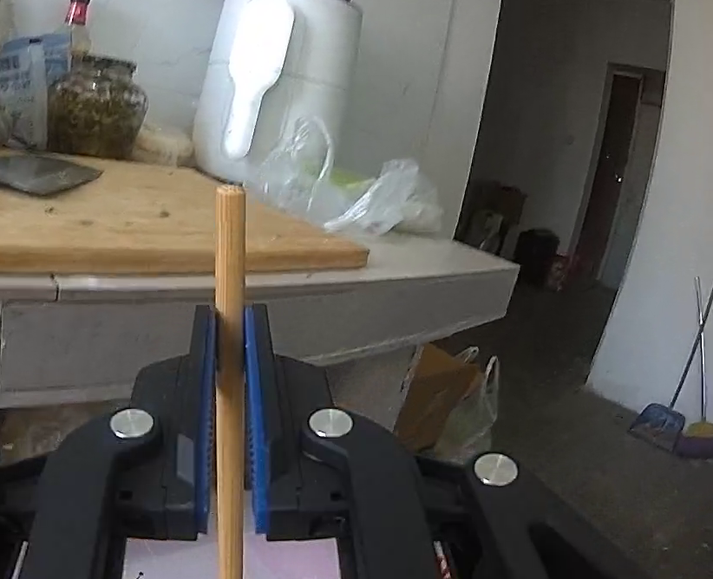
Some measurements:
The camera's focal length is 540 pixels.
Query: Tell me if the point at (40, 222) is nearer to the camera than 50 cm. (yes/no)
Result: yes
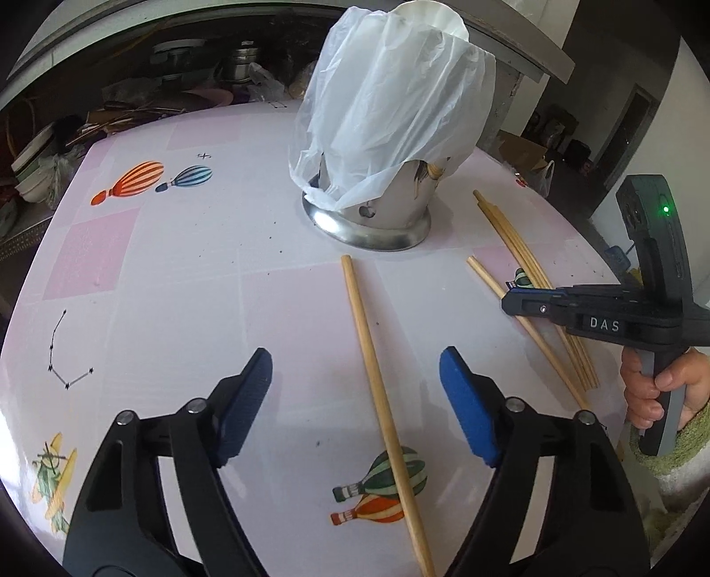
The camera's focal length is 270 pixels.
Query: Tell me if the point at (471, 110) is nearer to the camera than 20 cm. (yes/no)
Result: yes
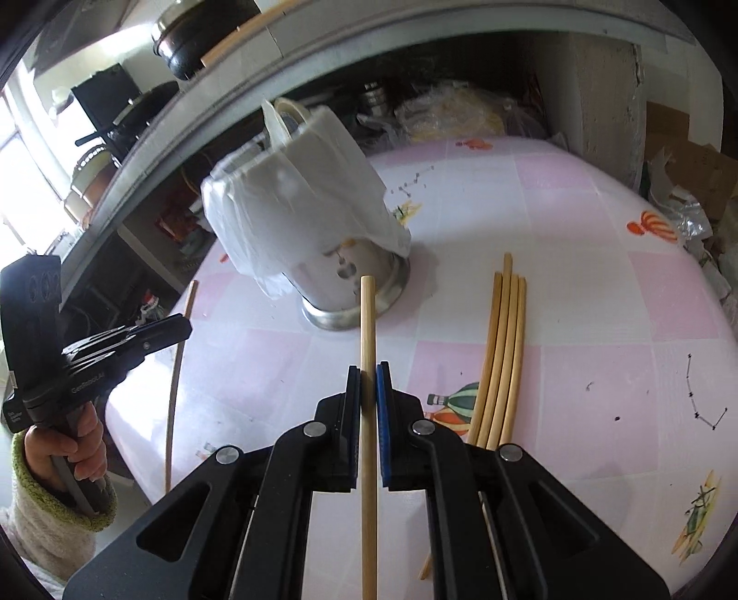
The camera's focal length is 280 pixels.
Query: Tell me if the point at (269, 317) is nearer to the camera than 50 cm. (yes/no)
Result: yes
